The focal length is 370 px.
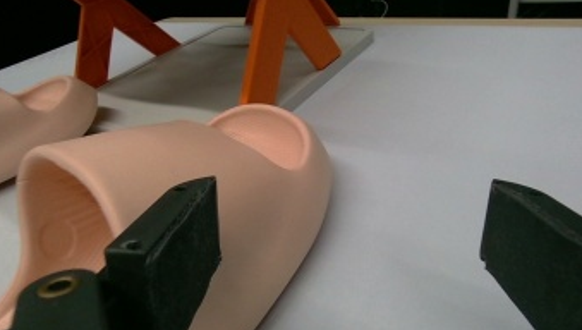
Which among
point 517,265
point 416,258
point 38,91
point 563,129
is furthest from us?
point 38,91

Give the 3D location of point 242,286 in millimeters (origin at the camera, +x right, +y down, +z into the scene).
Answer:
(-18, 45, 139)

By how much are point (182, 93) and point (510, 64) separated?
292 millimetres

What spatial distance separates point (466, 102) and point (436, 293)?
0.550ft

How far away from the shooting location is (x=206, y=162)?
153 millimetres

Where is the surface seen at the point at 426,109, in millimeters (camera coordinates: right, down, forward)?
(100, -41, 270)

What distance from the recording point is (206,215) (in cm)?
9.0

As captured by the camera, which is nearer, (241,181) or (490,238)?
(490,238)

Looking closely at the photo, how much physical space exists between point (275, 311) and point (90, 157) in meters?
0.10

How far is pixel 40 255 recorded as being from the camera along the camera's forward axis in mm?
163

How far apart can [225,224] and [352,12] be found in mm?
1807

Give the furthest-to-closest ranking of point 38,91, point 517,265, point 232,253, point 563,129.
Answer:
point 38,91 > point 563,129 > point 232,253 > point 517,265

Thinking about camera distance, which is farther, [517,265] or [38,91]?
[38,91]

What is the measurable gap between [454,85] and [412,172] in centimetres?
11.7

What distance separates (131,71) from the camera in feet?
1.44

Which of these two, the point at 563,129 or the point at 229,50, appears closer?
the point at 563,129

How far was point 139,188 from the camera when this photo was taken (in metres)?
0.13

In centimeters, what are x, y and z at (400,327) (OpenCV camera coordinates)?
(4.4, 6.5, 14.4)

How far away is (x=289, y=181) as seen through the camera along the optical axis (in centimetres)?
17.1

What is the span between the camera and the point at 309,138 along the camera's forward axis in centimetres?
19.9

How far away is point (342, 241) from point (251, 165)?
0.06 metres

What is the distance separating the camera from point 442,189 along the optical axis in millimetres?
201

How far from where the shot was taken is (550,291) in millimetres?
70
